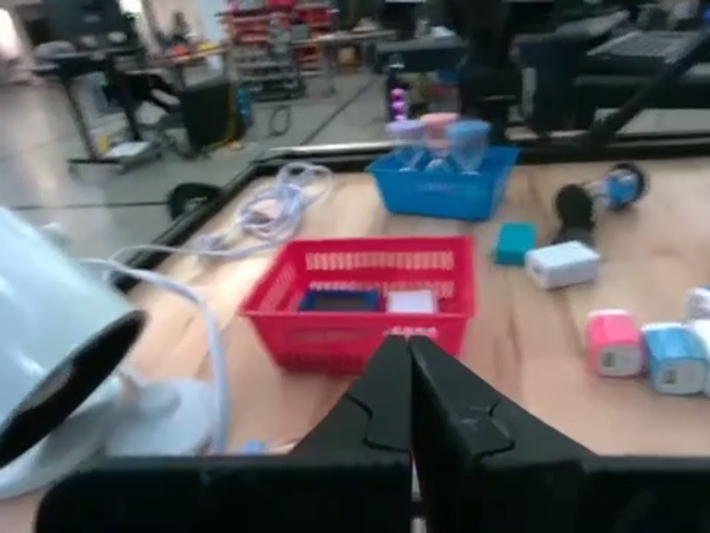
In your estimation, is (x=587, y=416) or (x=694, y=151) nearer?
(x=587, y=416)

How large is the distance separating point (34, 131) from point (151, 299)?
593.9 cm

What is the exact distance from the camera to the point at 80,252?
107.13 inches

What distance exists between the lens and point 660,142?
652 mm

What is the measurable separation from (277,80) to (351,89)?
827mm

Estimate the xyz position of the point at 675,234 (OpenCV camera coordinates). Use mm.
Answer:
(310, -31, 452)

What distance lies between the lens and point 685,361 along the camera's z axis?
0.265m

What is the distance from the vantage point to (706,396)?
27.3cm

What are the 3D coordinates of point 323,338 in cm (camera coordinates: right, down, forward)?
(-2.0, 4.6, 31.0)

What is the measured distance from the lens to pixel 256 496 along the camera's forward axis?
0.036 metres

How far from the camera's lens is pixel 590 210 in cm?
46.6

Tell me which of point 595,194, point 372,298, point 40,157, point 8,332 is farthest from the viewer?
point 40,157

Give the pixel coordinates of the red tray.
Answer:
[367,302]

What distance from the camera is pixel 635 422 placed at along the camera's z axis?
0.865ft

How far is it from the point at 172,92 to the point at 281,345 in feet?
15.532

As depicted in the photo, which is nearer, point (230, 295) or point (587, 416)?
point (587, 416)

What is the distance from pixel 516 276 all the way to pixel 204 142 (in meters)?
4.363

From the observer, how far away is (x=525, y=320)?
360mm
